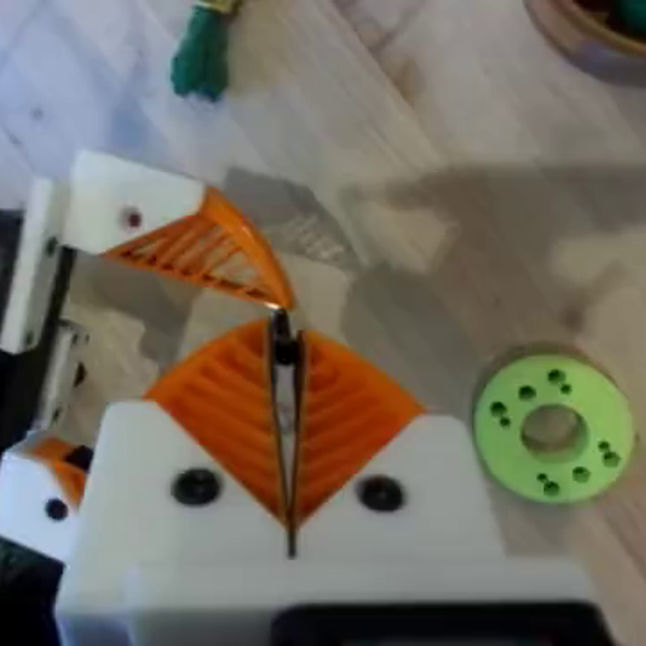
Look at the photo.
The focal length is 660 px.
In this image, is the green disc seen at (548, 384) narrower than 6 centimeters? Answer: No
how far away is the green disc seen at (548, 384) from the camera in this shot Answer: About 38.7 centimeters
